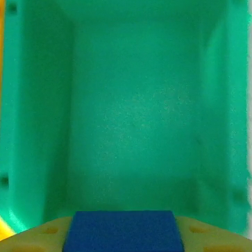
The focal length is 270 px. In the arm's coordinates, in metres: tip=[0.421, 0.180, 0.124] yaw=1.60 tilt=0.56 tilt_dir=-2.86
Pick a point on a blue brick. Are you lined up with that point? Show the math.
Blue brick: at (124, 247)
Where the gripper would land: (124, 231)
Error right in the image: about 0.004 m
Error up in the image: about 0.004 m
Image right, in the arm's axes = (cos(yaw), sin(yaw)) = (cos(1.60), sin(1.60)) = (-0.029, 1.000)
Image up, in the arm's axes = (-sin(yaw), cos(yaw)) = (-1.000, -0.029)
Move = error right * image right + error up * image up = 0.004 * (-0.029, 1.000) + 0.004 * (-1.000, -0.029) = (-0.004, 0.004) m
New position = tip + move = (0.421, 0.180) + (-0.004, 0.004) = (0.417, 0.184) m
Length of the move = sqrt((-0.004)^2 + 0.004^2) = 0.006 m
Lined up (within 0.02 m)? 0.006 < 0.02, so yes
